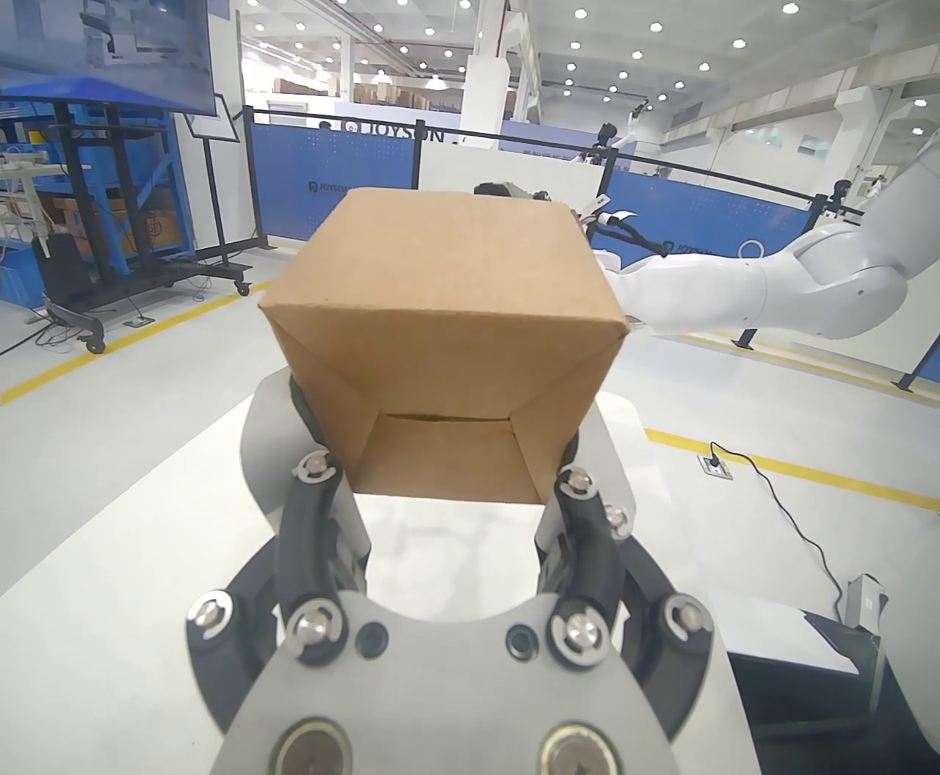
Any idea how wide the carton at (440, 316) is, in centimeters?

I'd say 8.3 cm.

